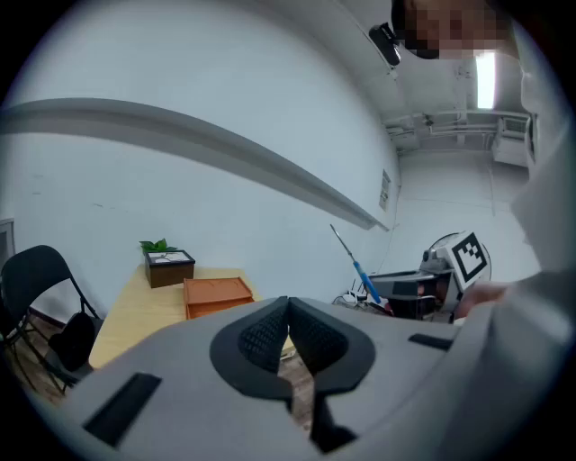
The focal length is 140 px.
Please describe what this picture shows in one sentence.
A wide-angle view from a gripper shows a white-walled room with a wooden-topped table holding a box and a tray, a dark chair, a blue-handled tool, and a partly visible person on the right.
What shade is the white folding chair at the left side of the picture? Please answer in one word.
Black
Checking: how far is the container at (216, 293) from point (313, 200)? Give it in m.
The real-world distance between the container at (216, 293) and point (313, 200) is approximately 0.995 m.
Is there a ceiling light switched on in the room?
Yes, a light is on.
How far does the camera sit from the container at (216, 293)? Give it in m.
From where the picture was taken, the container at (216, 293) is about 0.450 m away.
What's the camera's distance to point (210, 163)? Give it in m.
The z-distance from the camera to point (210, 163) is 0.666 m.
